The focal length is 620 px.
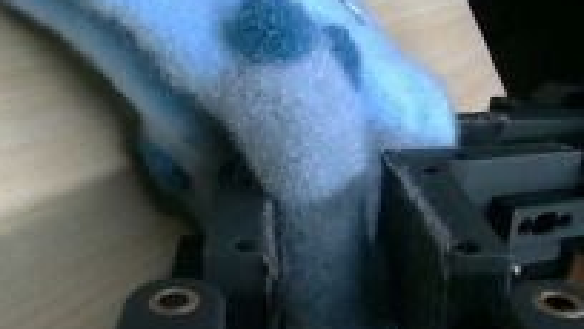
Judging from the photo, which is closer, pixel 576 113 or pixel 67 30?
pixel 67 30

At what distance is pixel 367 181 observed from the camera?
0.313 ft

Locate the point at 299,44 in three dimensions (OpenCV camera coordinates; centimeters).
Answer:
(0.1, -1.7, 8.7)

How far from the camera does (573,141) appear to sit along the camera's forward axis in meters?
0.158

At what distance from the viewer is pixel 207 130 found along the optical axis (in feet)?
0.293

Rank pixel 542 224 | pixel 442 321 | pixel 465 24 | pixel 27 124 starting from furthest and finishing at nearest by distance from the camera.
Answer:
pixel 465 24, pixel 542 224, pixel 27 124, pixel 442 321

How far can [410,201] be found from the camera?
84mm

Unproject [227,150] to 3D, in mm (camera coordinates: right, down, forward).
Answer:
(-10, -2, 92)

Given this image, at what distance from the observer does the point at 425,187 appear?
0.087 m

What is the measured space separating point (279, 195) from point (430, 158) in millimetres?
27

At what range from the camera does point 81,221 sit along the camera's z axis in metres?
0.096

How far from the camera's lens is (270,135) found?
0.278 feet

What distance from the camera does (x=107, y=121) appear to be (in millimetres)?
107

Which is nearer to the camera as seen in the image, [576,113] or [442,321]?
[442,321]

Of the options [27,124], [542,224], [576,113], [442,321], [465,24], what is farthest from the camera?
[465,24]

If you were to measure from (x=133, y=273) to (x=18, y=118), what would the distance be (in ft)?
0.099

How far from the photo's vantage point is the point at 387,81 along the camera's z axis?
0.107 meters

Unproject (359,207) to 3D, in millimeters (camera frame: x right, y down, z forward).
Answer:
(10, 6, 92)

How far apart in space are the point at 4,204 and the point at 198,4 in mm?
39

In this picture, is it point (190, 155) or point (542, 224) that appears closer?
point (190, 155)

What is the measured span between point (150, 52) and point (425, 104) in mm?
53

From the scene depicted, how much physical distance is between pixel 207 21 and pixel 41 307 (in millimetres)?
46

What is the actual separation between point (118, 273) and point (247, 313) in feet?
0.111
